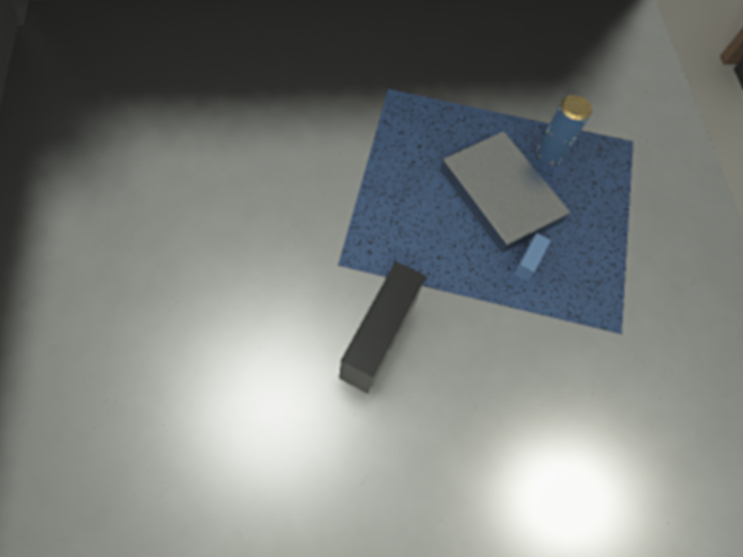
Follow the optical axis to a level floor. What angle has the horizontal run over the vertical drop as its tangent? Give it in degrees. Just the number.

26

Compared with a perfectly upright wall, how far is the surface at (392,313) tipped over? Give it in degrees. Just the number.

90

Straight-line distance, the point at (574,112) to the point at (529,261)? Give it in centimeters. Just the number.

26.2

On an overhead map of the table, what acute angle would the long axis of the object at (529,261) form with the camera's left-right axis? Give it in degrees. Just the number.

61

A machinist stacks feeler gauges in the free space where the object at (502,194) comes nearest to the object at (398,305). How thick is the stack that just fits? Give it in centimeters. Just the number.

17.8

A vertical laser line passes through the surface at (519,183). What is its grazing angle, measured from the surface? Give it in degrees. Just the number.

90

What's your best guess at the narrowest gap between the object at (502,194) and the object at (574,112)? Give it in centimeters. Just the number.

4.3

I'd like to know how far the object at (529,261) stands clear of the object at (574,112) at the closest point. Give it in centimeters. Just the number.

17.8

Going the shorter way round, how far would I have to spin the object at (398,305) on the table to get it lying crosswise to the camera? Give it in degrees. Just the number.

63

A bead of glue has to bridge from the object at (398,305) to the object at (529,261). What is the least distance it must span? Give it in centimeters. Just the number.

17.5

